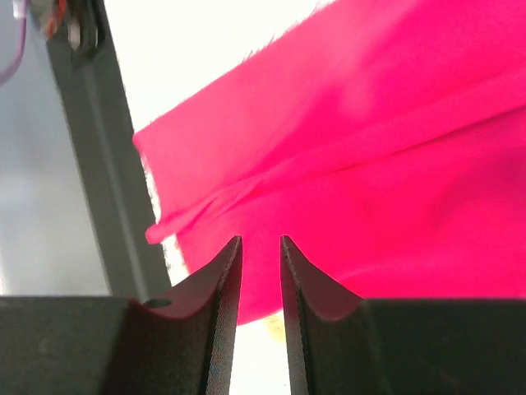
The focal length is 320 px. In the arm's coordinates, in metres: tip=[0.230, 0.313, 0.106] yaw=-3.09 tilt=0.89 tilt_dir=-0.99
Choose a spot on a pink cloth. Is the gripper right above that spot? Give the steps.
Pink cloth: pixel (366, 139)
Spot straight below the gripper: (330, 214)
Error right in the picture ≈ 0.024 m
Error up in the picture ≈ 0.050 m
Picture right, in the arm's axes = (cos(yaw), sin(yaw)) = (cos(-3.09), sin(-3.09)) = (-0.999, -0.052)
Picture up, in the arm's axes = (-sin(yaw), cos(yaw)) = (0.052, -0.999)
Move = error right · picture right + error up · picture up = 0.024 · (-0.999, -0.052) + 0.050 · (0.052, -0.999) = (-0.021, -0.051) m
Goal = tip + move = (0.230, 0.313) + (-0.021, -0.051) = (0.209, 0.262) m
Distance to move = √((-0.021)² + (-0.051)²) = 0.055 m
Lined up (within 0.02 m)? 0.055 ≥ 0.02, so no
